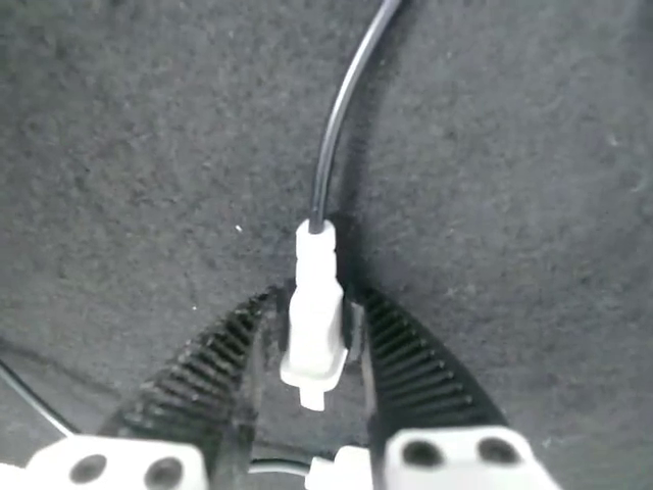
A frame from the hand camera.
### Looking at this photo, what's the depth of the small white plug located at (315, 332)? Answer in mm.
roughly 111mm

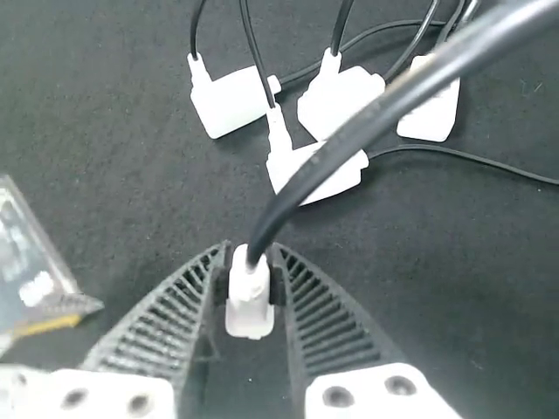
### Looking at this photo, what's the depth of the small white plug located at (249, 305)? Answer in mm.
roughly 118mm

